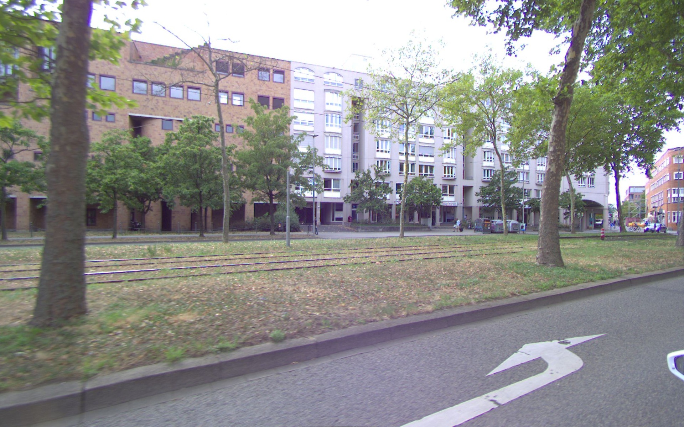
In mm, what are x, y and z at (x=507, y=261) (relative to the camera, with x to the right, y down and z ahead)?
(4463, 1189, 9619)

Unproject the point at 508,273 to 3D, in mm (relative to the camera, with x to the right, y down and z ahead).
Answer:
(3613, 1218, 7710)

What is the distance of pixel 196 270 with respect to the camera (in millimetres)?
8492

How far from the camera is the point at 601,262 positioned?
936 centimetres

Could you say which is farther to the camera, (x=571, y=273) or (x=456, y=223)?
(x=456, y=223)

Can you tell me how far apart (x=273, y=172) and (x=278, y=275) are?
78.1 ft

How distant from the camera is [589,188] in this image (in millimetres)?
63739

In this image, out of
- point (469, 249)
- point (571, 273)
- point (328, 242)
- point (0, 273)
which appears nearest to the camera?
point (571, 273)

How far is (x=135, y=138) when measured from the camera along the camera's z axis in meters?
31.8

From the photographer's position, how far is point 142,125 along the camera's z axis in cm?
3898

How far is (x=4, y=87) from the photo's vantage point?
12.5 ft

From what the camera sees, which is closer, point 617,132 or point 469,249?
point 469,249

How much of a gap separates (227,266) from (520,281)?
23.4ft

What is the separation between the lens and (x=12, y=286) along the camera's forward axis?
264 inches

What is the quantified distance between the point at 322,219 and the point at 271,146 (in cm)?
2484

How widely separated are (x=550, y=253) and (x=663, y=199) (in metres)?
96.5

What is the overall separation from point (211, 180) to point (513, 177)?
39.4 metres

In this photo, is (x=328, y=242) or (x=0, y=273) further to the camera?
(x=328, y=242)

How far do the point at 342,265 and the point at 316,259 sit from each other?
177cm

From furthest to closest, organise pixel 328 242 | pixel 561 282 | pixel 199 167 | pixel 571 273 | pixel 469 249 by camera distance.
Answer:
pixel 199 167 → pixel 328 242 → pixel 469 249 → pixel 571 273 → pixel 561 282

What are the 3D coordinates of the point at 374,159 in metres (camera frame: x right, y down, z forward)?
(4.14, -7.37, 47.90)

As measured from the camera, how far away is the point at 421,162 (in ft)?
167

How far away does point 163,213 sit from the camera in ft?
138
